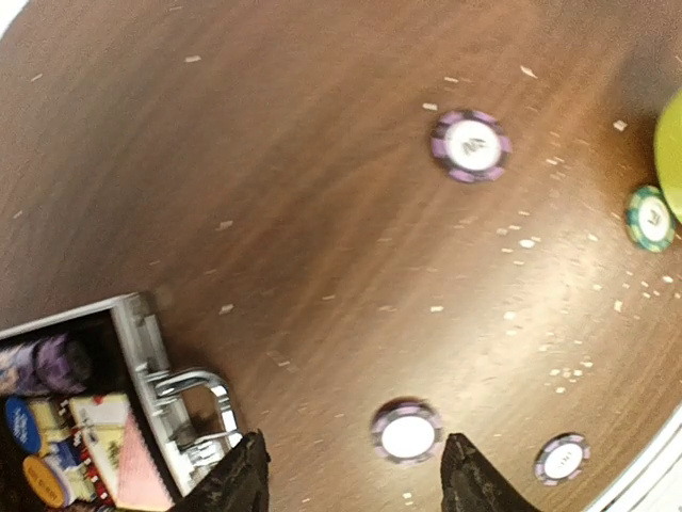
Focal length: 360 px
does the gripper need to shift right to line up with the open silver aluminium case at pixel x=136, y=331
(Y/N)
N.
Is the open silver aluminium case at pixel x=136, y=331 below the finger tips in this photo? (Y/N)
N.
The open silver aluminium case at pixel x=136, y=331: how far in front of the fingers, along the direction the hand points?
82 mm.
